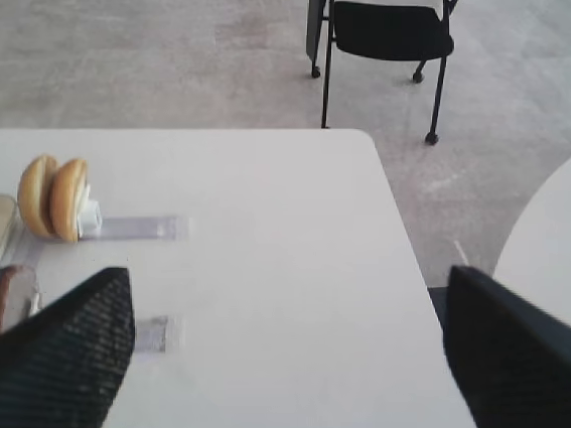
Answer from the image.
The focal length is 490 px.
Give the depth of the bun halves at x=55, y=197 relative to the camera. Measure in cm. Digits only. 52
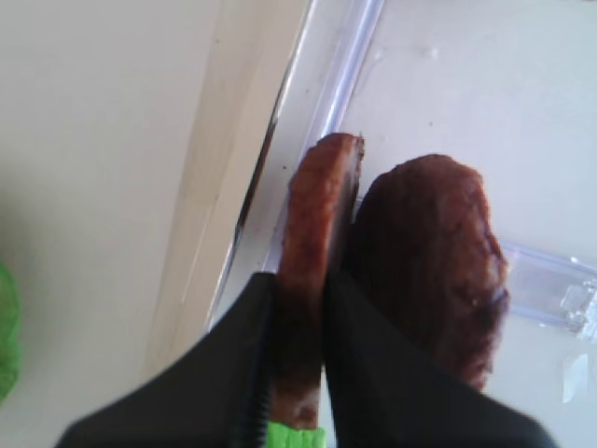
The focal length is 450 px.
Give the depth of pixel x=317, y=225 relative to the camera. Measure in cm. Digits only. 11
